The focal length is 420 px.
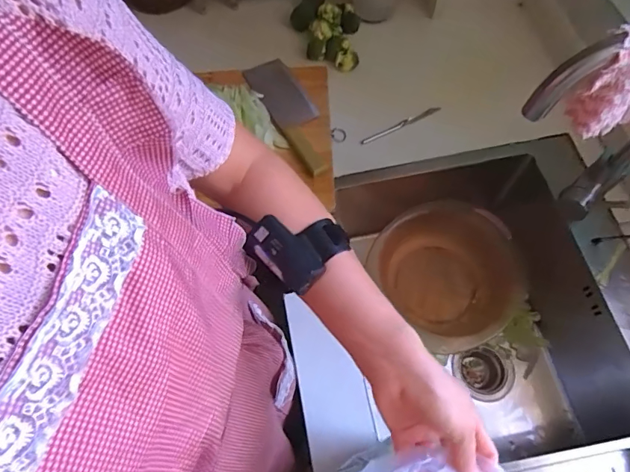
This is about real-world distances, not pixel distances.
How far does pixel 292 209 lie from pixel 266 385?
191 mm

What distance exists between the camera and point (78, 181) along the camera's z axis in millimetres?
204

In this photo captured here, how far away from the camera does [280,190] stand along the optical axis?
389 mm

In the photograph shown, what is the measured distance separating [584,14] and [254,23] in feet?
2.075

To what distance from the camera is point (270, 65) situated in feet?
2.617

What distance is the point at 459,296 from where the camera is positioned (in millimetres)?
850

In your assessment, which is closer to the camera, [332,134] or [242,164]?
[242,164]

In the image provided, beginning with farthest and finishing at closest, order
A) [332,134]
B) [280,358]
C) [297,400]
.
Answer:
[332,134] > [297,400] > [280,358]

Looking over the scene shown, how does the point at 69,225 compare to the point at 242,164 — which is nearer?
the point at 69,225

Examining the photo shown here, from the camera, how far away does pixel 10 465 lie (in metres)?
0.171

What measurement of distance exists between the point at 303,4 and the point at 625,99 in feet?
2.129

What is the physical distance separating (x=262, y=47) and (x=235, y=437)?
0.768 meters

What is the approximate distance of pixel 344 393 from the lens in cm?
58.6

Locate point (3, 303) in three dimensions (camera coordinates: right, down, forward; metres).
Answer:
(-0.132, 0.029, 0.178)

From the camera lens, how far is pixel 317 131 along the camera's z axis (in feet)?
2.411

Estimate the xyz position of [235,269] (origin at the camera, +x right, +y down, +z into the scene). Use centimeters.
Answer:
(-6.2, 2.7, 33.1)

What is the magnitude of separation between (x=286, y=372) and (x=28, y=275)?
1.146 ft

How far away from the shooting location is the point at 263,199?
0.388 meters

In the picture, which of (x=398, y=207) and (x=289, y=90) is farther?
(x=398, y=207)

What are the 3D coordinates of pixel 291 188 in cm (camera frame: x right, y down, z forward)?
(-2.2, -4.4, 39.1)

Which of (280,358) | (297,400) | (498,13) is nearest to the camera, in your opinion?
(280,358)

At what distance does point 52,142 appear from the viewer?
192 mm

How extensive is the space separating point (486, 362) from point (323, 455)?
0.388 m
